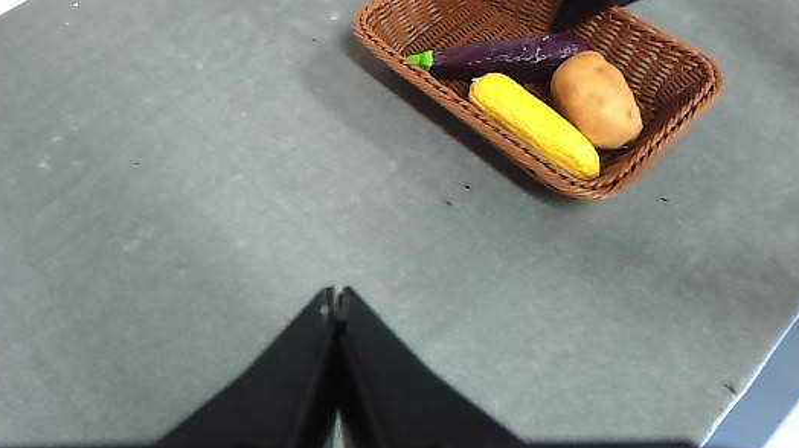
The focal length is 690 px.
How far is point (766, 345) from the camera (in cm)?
52.1
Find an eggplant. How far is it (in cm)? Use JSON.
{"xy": [499, 52], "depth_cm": 65.1}
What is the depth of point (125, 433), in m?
0.52
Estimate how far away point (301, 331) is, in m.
0.11
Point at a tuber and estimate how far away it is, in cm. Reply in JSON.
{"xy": [598, 98], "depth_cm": 59.2}
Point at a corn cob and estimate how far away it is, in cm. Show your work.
Location: (531, 122)
Endpoints: (477, 78), (598, 174)
Span in pixels = sqrt((598 - 477)**2 + (174 - 78)**2) = 154 px
Actual span ~ 13.3 cm
Depth = focal length * actual span / span in pixels = 690 * 13.3 / 154 = 59.6 cm
